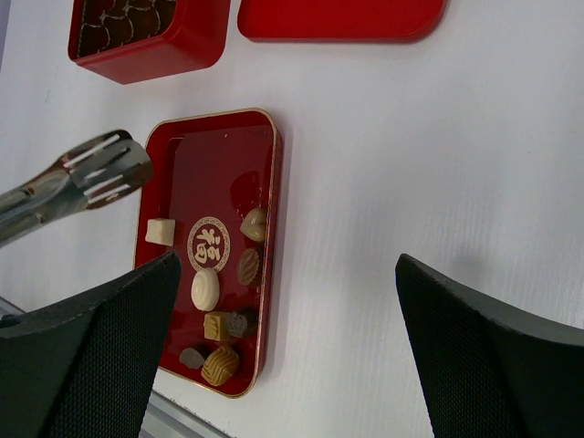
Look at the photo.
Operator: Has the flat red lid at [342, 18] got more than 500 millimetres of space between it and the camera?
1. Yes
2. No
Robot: 2. No
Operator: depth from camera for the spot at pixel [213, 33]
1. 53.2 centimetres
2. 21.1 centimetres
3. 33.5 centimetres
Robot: 3. 33.5 centimetres
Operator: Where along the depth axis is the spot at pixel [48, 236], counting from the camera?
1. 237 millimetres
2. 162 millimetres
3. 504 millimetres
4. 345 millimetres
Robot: 3. 504 millimetres
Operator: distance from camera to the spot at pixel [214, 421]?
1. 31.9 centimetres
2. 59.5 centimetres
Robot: 1. 31.9 centimetres
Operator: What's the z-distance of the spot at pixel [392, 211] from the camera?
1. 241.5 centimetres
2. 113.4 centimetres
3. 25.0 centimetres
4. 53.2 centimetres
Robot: 3. 25.0 centimetres
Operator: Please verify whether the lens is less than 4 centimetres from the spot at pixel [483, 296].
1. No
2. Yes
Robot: 1. No
